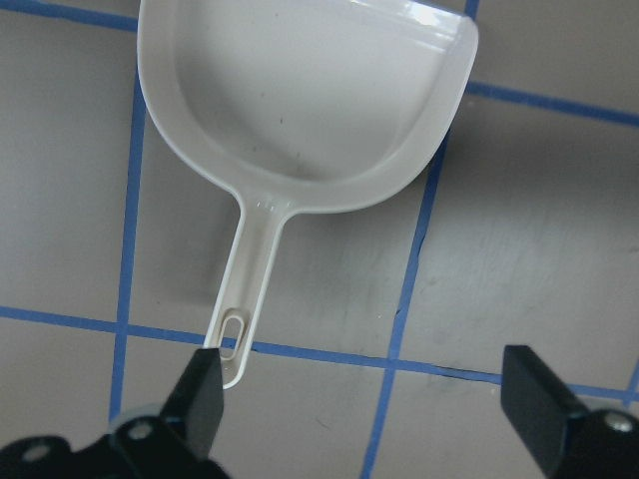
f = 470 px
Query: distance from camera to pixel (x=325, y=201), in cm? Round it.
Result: 38 cm
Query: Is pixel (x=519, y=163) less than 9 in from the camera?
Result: No
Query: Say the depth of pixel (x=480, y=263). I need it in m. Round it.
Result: 0.40 m
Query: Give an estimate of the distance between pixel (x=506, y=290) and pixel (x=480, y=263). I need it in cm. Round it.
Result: 4 cm
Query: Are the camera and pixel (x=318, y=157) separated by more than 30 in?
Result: No
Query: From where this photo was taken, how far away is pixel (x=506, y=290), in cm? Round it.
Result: 41 cm
